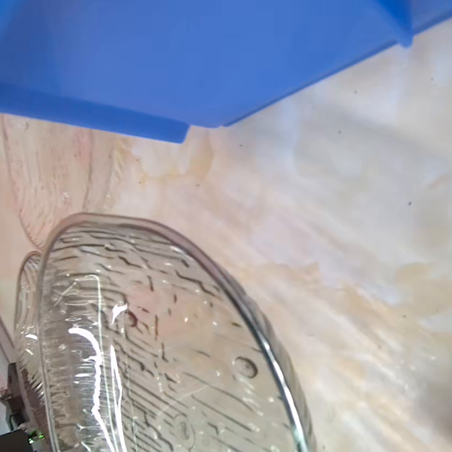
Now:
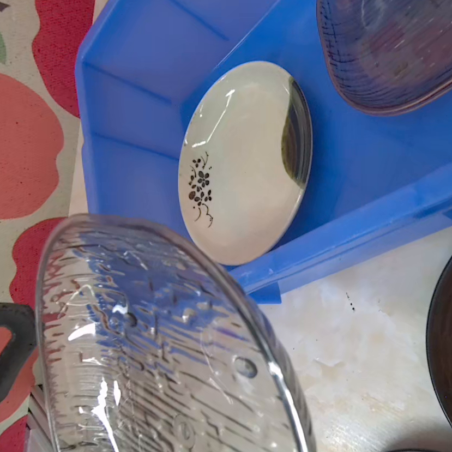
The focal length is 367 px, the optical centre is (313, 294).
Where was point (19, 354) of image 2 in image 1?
moved
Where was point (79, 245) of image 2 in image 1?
moved
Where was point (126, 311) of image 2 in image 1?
moved
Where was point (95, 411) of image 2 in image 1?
moved
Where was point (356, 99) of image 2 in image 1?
out of view
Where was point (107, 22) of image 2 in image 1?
out of view
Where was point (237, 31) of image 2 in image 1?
out of view
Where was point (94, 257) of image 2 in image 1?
moved
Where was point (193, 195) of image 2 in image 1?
out of view
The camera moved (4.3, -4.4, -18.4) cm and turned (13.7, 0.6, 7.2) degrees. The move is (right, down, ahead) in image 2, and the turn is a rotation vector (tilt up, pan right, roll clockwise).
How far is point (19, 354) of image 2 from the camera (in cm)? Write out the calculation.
Match in image 1: it moved, so can't triangulate
Depth by eye: about 17.8 cm
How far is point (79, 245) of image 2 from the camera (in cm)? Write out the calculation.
Match in image 1: it moved, so can't triangulate
Depth by eye: about 13.1 cm
